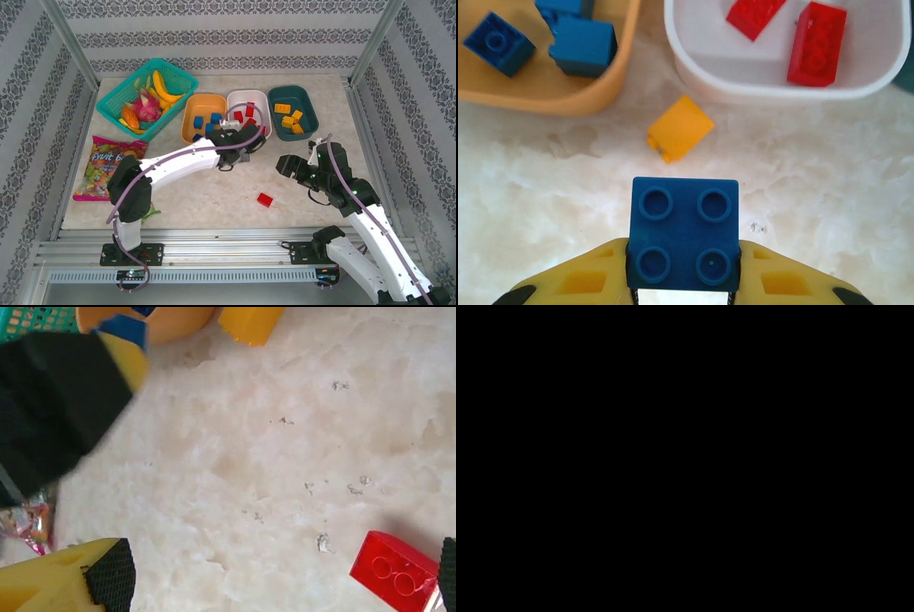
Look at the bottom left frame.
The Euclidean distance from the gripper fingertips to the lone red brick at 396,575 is 177 millimeters.
